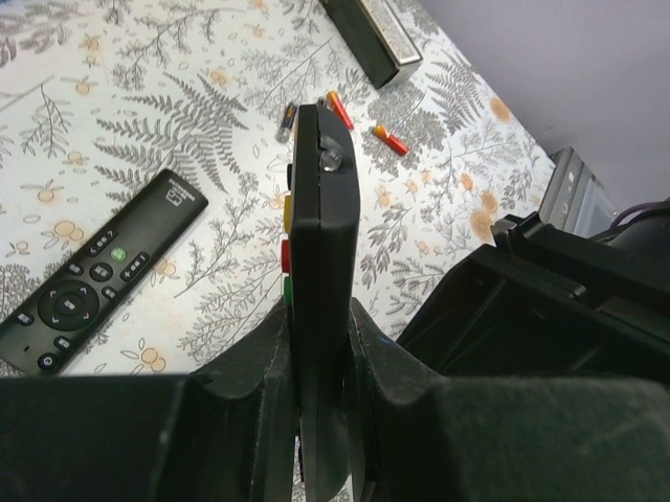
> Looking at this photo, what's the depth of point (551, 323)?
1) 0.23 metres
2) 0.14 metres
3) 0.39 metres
2
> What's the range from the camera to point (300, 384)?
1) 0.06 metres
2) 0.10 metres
2
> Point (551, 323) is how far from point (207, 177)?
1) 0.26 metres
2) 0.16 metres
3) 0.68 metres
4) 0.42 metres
1
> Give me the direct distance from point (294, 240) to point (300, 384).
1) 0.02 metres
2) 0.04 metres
2
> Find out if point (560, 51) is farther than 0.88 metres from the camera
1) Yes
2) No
2
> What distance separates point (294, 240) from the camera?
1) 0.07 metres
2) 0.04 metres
1
